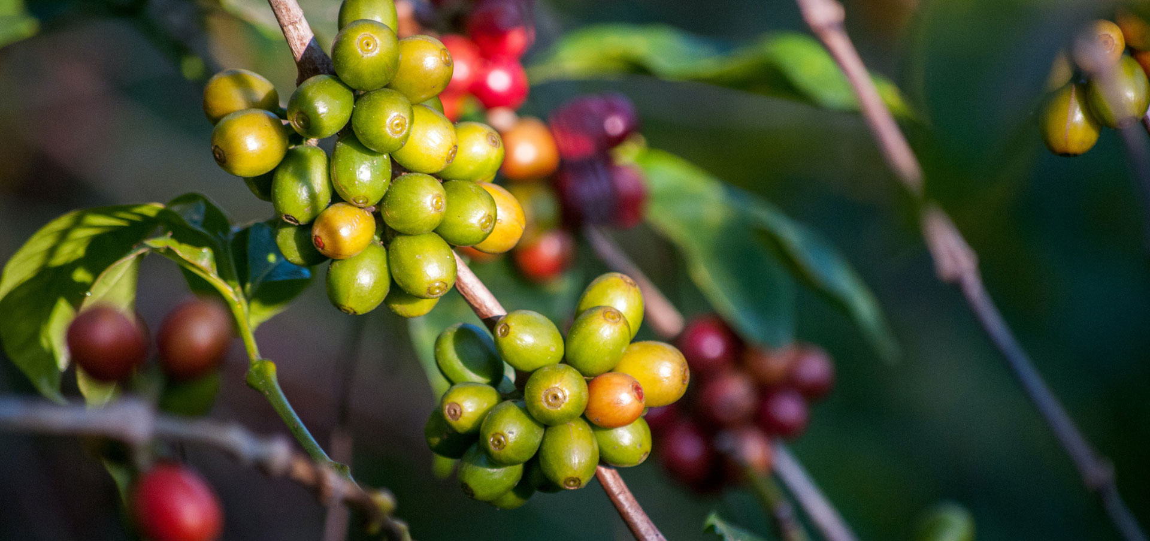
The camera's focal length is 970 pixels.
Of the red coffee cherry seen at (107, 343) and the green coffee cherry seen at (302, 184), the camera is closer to the red coffee cherry.
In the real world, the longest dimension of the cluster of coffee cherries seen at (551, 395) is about 5 centimeters.
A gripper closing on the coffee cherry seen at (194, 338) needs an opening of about 1 centimeter.
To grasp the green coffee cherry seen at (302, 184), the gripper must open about 1 centimeter.
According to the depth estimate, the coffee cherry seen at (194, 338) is 16 centimeters from the camera.
